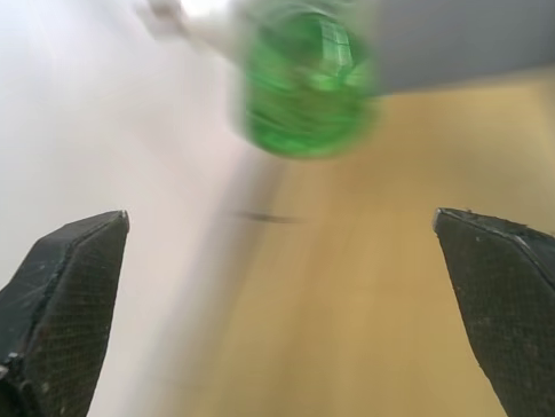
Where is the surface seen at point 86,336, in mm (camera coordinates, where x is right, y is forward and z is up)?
(-31, 73, -21)

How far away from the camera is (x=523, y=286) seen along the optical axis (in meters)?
0.075

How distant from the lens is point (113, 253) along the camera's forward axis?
0.090 m

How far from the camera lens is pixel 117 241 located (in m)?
0.093

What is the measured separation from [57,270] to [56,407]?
0.75 inches

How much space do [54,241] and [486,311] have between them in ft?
0.256

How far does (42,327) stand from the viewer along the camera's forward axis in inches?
2.35

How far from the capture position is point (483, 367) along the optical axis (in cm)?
8.7

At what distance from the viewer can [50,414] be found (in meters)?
0.061

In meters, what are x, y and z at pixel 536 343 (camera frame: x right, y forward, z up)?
(0.039, 0.072, -0.020)

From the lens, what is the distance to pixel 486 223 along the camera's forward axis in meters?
0.088

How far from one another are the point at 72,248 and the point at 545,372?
0.075 meters

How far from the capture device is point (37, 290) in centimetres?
6.4
